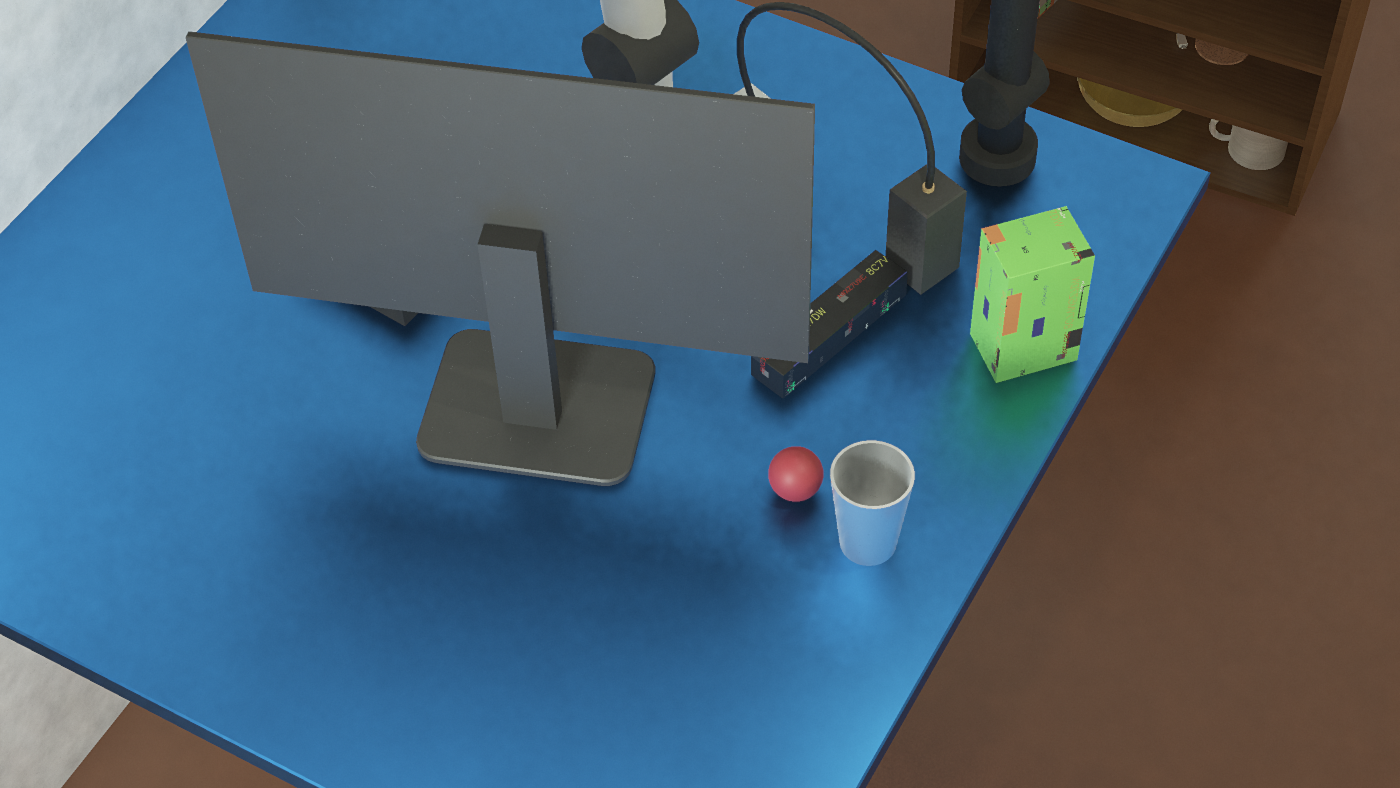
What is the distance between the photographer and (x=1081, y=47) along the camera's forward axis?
3698mm

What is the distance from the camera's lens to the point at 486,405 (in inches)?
93.21

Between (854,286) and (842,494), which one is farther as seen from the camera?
(854,286)

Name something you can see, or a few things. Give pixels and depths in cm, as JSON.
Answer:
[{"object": "monitor", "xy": [519, 229], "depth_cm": 215.1}, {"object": "ball", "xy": [795, 473], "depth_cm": 225.9}]

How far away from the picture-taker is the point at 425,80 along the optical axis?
202.1cm

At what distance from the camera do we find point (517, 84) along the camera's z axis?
2004 mm

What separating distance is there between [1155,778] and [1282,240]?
0.990 metres

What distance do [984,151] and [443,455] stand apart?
681 millimetres

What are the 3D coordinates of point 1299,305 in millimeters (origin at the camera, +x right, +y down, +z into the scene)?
(916, -135, 3577)

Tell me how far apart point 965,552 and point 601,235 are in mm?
471

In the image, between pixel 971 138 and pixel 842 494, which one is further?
pixel 971 138

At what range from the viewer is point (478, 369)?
239.6cm

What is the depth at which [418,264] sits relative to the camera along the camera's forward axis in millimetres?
2222

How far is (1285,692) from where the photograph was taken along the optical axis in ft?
10.377

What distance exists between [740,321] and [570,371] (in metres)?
0.260

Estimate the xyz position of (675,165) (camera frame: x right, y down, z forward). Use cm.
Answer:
(-2.1, -20.0, 204.8)

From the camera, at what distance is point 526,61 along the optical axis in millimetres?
2685
